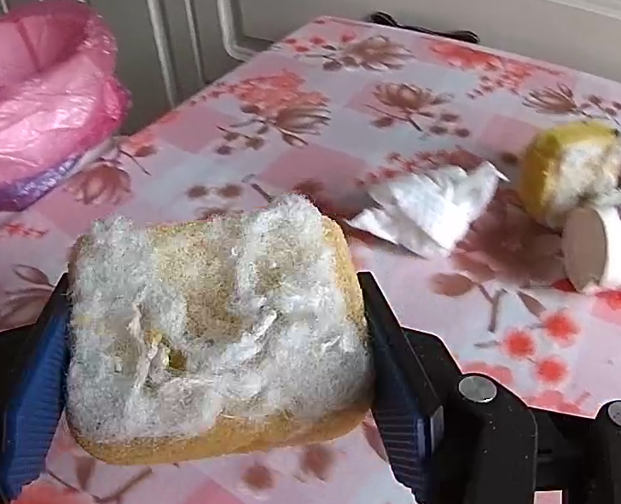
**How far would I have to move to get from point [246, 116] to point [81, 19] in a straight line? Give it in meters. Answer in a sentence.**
It's about 0.180 metres.

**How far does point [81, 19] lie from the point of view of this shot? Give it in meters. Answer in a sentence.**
Its depth is about 0.404 metres.

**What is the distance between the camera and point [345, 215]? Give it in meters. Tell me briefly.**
Around 0.323 metres.

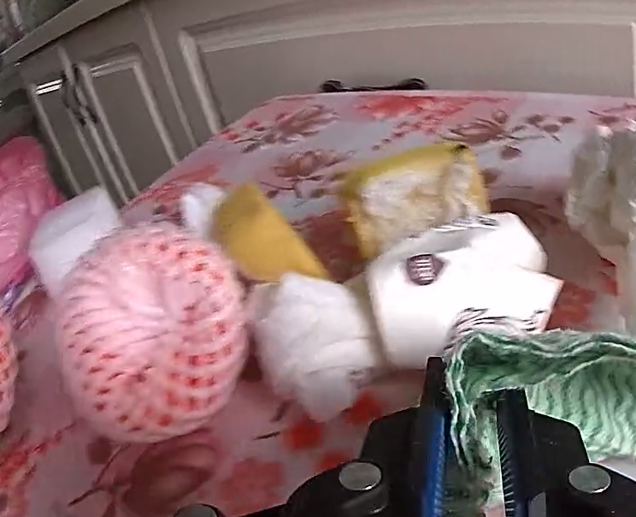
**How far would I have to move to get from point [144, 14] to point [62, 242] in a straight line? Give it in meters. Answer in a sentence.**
It's about 0.512 metres.

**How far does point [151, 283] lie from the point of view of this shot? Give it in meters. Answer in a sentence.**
Its depth is about 0.210 metres.

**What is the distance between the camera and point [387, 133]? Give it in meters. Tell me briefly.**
Around 0.404 metres.

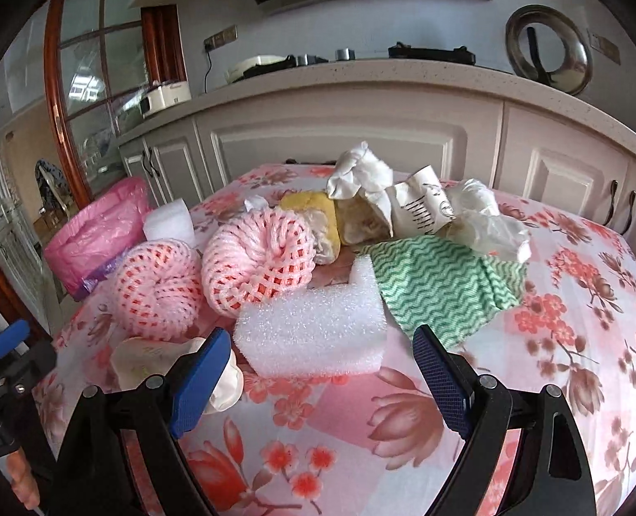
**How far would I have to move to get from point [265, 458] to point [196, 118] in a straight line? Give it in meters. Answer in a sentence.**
It's about 0.761 metres.

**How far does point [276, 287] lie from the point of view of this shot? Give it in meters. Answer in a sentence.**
Its depth is about 0.159 metres.

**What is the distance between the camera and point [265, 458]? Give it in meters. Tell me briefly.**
Around 0.115 metres.

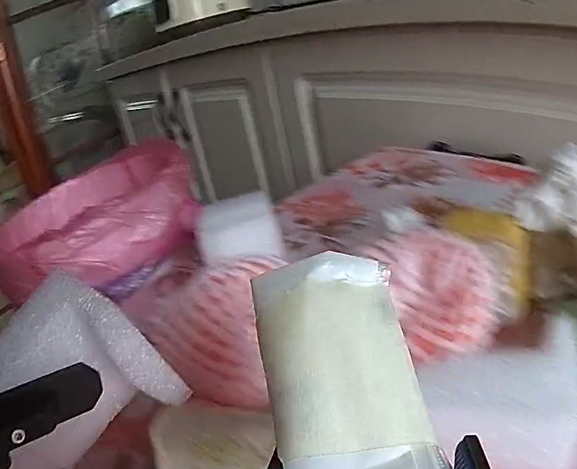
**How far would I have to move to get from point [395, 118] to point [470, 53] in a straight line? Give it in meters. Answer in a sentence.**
It's about 0.159 metres.

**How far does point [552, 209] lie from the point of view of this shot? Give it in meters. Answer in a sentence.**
Its depth is about 0.240 metres.

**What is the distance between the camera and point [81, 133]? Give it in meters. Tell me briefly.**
Around 1.501 metres.

